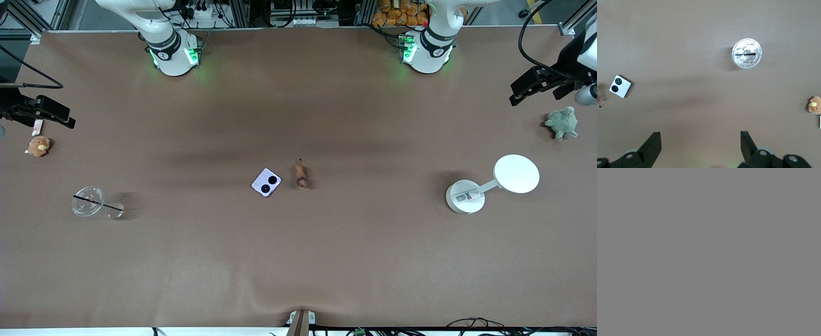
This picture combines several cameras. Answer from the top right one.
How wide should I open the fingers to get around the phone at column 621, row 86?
78 mm, roughly.
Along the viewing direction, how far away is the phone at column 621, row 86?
Maybe 602 mm.
